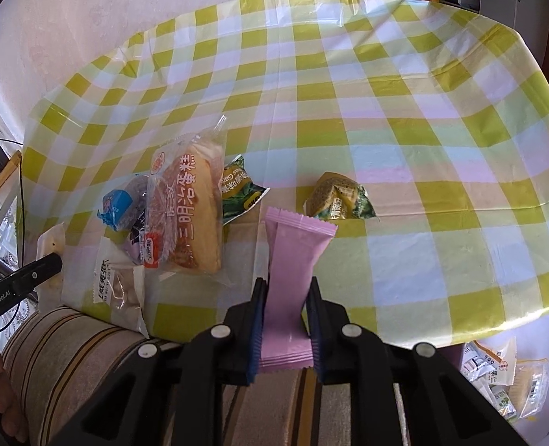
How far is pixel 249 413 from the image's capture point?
100 mm

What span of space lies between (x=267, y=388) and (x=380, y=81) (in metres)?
0.397

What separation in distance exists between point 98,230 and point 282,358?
0.274m

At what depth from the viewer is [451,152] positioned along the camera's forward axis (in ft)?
0.685

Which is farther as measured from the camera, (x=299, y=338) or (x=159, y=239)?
(x=159, y=239)

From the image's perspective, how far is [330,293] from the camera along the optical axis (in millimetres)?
159

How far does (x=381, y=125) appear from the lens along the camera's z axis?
25.1 centimetres

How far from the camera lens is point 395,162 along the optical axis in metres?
0.215

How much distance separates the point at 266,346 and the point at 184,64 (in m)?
0.567

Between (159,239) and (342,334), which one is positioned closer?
(342,334)

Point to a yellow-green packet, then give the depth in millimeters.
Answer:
(338, 199), 165 millimeters

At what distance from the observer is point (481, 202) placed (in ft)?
0.554

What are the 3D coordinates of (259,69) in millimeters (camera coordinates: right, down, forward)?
(-32, -285, 387)

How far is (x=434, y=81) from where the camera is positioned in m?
0.265

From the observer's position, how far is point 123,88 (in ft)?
1.406

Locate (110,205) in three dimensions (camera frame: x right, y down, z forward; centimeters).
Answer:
(-16.2, -1.8, 19.8)

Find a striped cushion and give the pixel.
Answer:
(91,361)

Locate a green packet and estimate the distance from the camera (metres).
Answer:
(239,187), 0.207 metres

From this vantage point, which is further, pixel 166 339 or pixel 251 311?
pixel 166 339

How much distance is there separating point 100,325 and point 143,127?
1.134ft

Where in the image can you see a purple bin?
(525,380)

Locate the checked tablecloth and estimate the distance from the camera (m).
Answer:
[367, 105], 0.279 m

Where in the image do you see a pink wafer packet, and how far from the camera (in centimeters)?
[290,266], 10.7 centimeters
